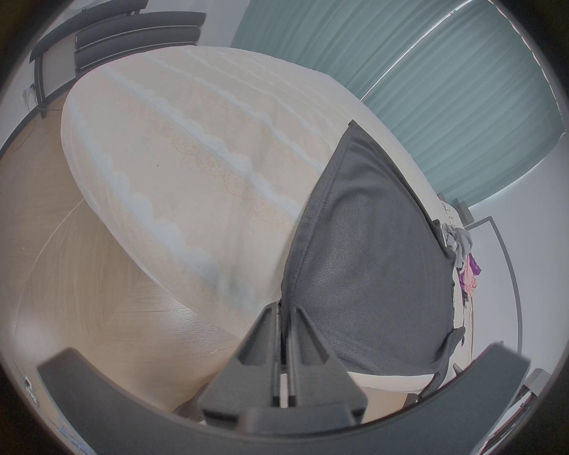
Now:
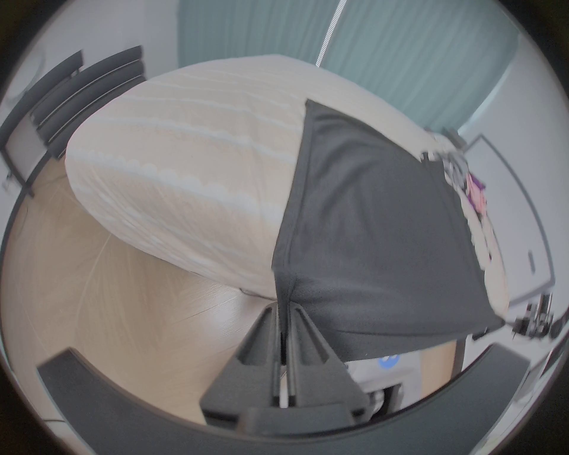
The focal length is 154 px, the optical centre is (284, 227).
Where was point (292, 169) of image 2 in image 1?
[291, 228]
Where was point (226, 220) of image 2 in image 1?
[174, 276]
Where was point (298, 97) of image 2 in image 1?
[332, 124]
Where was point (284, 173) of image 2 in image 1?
[276, 233]
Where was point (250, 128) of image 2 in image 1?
[257, 146]
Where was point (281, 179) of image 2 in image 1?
[269, 242]
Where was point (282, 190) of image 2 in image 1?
[264, 261]
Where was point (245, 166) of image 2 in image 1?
[223, 207]
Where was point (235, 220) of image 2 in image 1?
[185, 283]
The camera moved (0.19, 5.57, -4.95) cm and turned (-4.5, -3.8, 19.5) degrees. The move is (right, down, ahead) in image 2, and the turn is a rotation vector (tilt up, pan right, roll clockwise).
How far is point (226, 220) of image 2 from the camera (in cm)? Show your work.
In image 1: (174, 276)
Lens distortion: too large to triangulate
Depth ≈ 14.6 cm
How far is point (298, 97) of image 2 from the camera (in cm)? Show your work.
In image 1: (332, 124)
Lens distortion: too large to triangulate
Depth ≈ 29.0 cm
